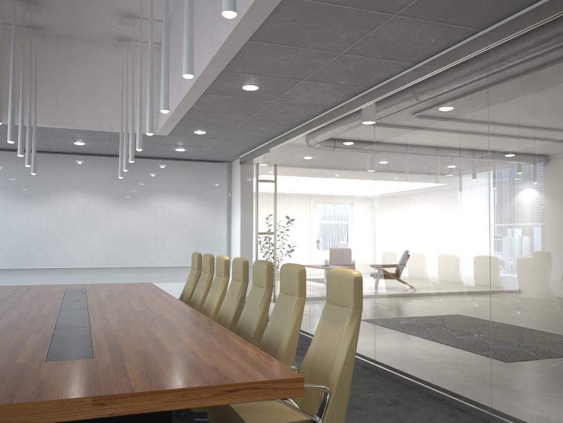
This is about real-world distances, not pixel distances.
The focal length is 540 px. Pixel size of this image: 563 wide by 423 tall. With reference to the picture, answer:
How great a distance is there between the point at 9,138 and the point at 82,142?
5.05m

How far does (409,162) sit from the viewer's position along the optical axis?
6.01 metres

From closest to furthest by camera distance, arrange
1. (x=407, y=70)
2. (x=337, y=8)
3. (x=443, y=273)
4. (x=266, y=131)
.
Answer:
1. (x=337, y=8)
2. (x=443, y=273)
3. (x=407, y=70)
4. (x=266, y=131)

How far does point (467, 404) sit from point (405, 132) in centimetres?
293

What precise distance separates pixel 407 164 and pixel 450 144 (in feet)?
2.49

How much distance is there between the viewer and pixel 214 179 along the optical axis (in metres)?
13.0

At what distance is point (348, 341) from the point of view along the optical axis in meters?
3.55

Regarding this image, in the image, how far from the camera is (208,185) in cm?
1290

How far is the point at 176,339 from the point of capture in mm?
3817

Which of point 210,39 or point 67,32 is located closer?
point 210,39

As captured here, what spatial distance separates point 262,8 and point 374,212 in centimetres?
312

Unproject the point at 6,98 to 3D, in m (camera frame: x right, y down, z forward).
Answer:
(-4.46, -1.83, 8.74)

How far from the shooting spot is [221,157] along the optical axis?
12518mm

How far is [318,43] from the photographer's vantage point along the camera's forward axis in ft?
17.1

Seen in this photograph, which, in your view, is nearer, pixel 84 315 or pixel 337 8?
pixel 337 8

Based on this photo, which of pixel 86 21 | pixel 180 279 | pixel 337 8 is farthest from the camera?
pixel 180 279

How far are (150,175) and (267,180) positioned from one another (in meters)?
3.32

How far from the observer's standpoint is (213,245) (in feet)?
42.2

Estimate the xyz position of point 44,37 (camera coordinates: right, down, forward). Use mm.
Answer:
(-3952, -2885, 8989)

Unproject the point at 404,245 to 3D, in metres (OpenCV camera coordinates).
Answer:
(1.39, 0.38, 6.05)

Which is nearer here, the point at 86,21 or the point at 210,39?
the point at 210,39

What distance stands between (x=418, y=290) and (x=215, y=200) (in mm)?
7856

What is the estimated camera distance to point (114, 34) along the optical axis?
8.95m
